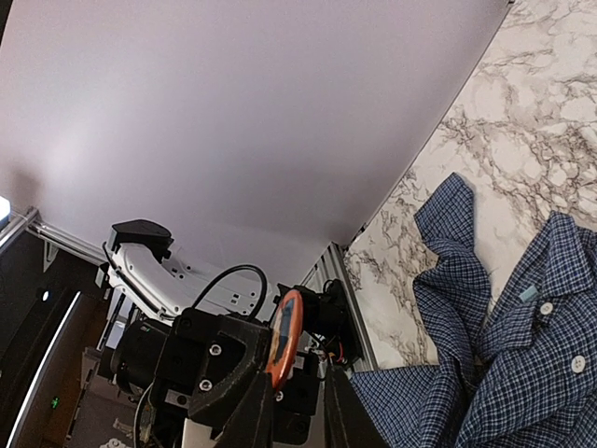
Q: Depth to the spot at pixel 75,298, please.
Options: 196 cm | 387 cm | 100 cm
A: 387 cm
Q: For the log: distance between the spot at pixel 139,74 and the spot at pixel 520,349?
Options: 99 cm | 69 cm
A: 69 cm
Q: From where the camera sits, does the spot at pixel 518,46 lie nearer than the spot at pixel 520,349?
Options: Yes | No
A: No
Q: What's the depth to the spot at pixel 198,124?
Options: 110 cm | 59 cm
A: 59 cm
Q: Estimate the distance from the camera to the spot at pixel 139,74.
Options: 233 cm | 110 cm | 52 cm | 25 cm
A: 52 cm
Q: What's the z-distance of the spot at pixel 20,119 from the camera?
Options: 52 cm | 31 cm
A: 52 cm
